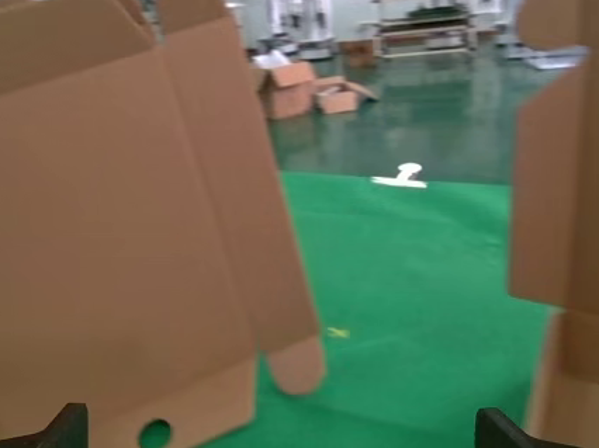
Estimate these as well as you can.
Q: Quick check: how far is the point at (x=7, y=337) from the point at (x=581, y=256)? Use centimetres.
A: Estimated: 36.3 centimetres.
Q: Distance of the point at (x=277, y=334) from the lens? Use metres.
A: 0.414 metres, roughly.
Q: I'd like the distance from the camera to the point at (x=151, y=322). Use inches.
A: 14.7 inches or so.
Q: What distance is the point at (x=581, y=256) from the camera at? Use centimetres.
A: I'd say 35.7 centimetres.
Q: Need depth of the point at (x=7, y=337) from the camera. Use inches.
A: Around 13.2 inches.
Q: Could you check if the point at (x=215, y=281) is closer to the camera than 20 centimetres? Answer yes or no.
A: no
